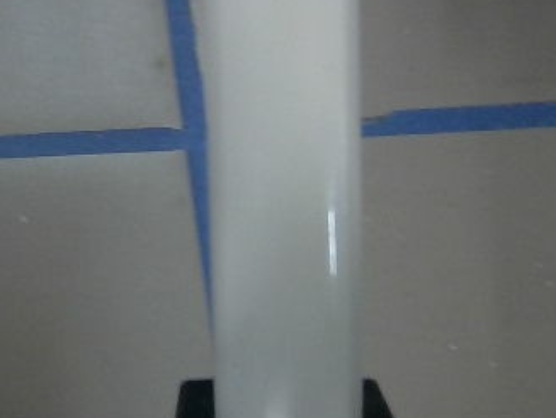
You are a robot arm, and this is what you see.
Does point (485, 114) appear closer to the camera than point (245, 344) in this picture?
No.
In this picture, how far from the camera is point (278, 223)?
Around 4.7 inches.
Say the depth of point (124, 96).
Around 11.0 inches.
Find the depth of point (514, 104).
Around 10.8 inches.
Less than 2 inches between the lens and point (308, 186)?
No.
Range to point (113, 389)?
Around 14.1 inches.
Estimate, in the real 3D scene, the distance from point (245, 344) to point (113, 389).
Around 9.8 inches.
